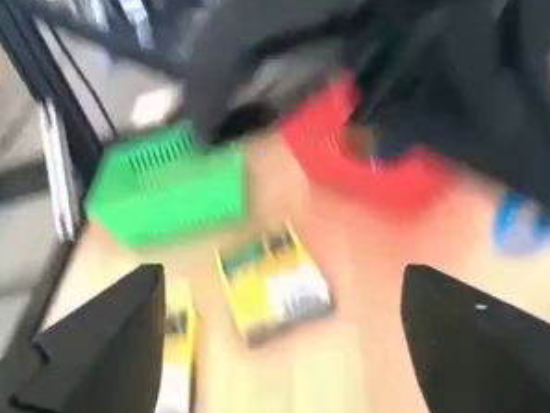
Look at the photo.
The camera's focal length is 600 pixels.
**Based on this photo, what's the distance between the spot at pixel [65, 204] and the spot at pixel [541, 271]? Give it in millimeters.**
476 mm

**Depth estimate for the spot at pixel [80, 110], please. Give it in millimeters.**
689 mm

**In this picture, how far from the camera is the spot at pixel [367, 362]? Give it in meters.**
0.392 m

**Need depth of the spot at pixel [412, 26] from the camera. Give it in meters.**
0.181 m

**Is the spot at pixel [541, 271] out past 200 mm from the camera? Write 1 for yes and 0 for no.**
1

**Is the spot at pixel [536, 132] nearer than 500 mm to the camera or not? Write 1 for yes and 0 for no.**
1

